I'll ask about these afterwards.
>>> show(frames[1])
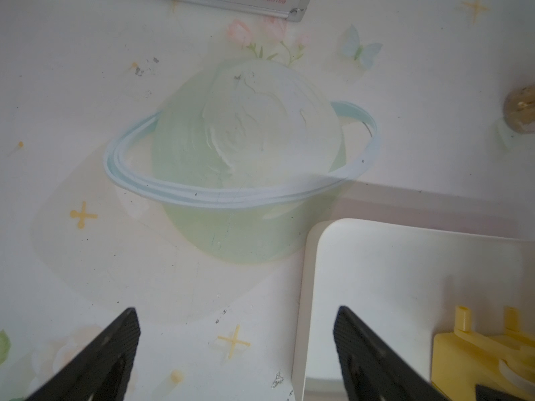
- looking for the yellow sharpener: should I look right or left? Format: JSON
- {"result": "right"}
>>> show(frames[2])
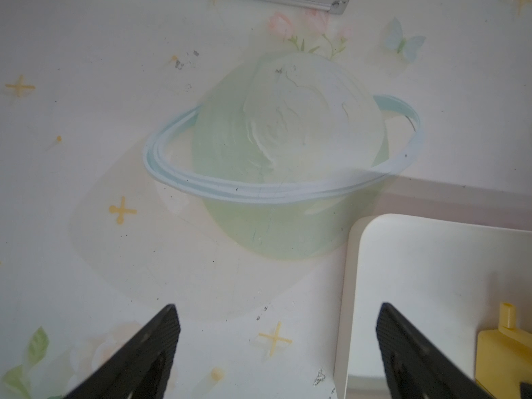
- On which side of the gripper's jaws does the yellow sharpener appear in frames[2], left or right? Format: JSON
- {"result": "right"}
